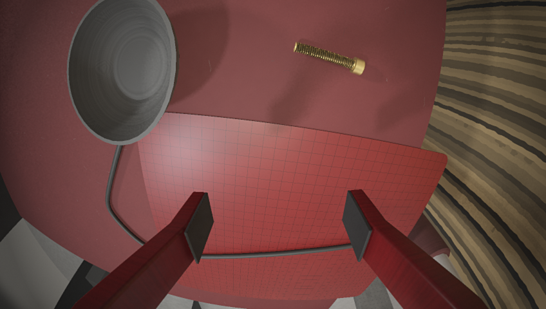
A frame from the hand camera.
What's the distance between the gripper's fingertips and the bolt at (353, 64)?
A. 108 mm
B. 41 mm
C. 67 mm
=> A.
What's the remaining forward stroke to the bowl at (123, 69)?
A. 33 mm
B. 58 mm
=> B.
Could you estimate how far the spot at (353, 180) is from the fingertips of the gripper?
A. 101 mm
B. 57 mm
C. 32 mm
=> A.
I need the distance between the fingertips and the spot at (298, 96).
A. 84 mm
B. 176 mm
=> A.
